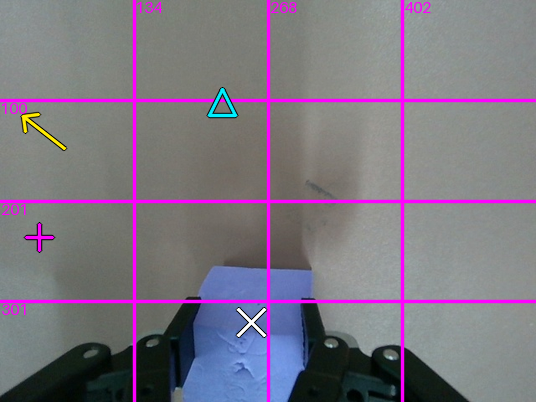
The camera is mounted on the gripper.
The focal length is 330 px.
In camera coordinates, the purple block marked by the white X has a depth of fourteen centimetres.
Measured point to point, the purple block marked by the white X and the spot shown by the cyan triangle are twelve centimetres apart.
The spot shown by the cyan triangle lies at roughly eighteen centimetres from the camera.
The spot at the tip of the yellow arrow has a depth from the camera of twenty centimetres.
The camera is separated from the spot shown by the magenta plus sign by twenty-two centimetres.
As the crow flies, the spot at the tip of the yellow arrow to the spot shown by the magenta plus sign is eight centimetres.
